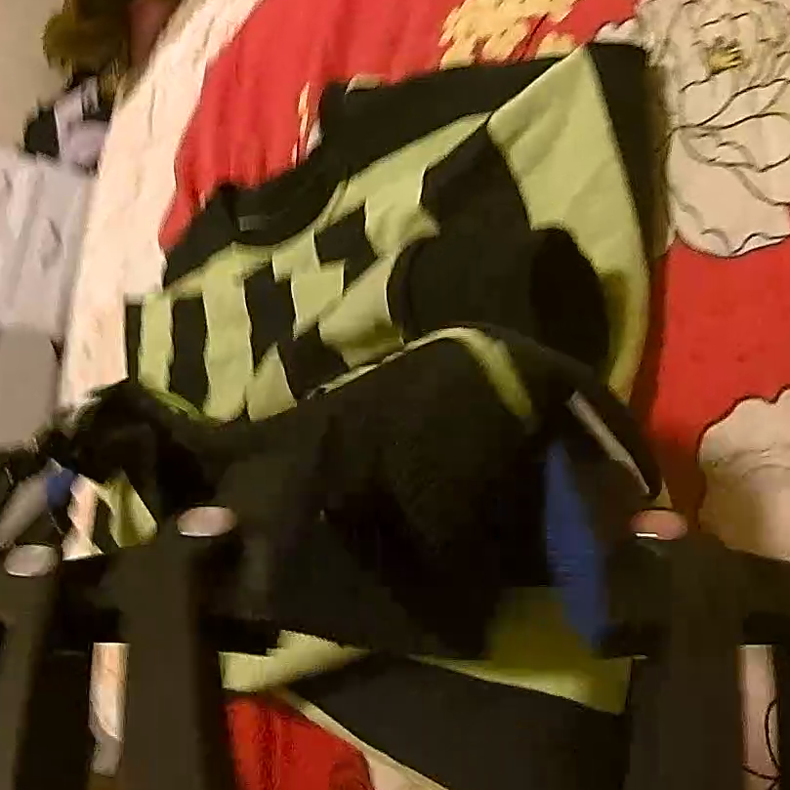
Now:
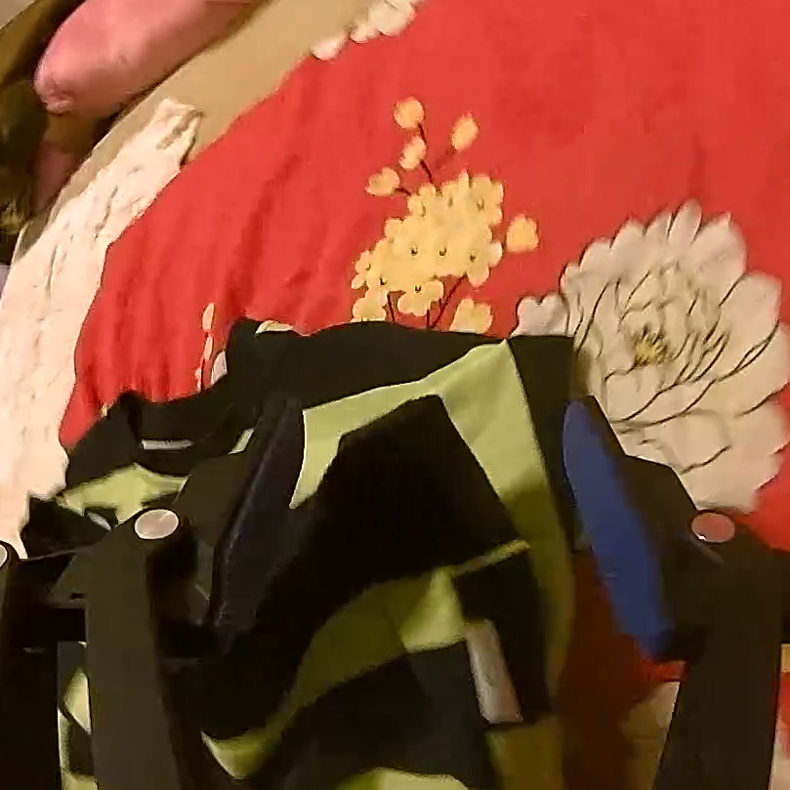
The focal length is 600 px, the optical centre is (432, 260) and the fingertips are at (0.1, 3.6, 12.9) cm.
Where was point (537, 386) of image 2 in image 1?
[612, 88]
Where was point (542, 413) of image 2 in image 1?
[622, 114]
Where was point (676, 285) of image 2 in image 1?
[747, 1]
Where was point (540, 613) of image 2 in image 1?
[607, 310]
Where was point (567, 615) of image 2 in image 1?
[639, 312]
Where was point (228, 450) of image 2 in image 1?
[319, 210]
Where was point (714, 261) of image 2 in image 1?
out of view
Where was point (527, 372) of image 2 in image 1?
[605, 72]
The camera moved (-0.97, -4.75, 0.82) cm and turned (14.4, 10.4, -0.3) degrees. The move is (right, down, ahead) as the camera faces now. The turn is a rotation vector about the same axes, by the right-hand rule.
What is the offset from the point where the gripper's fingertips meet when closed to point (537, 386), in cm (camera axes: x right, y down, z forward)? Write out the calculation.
Match in image 1: (612, 88)
Lens distortion: too large to triangulate
Depth by eye ~ 18.6 cm
Right of the camera ~ 3.4 cm
Down from the camera ~ 4.0 cm
From the fingertips = (right, down, depth) - fingertips = (3.4, 4.0, 18.6) - (0.1, 3.6, 12.9) = (3.3, 0.4, 5.7) cm
Is that point where the fingertips would close? no
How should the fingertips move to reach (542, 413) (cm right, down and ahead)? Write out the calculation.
Match in image 1: (622, 114)
Lens distortion: too large to triangulate
Depth by eye ~ 18.2 cm
Right of the camera ~ 3.5 cm
Down from the camera ~ 4.8 cm
From the fingertips = (right, down, depth) - fingertips = (3.5, 4.8, 18.2) - (0.1, 3.6, 12.9) = (3.4, 1.2, 5.3) cm
Is that point where the fingertips would close? no
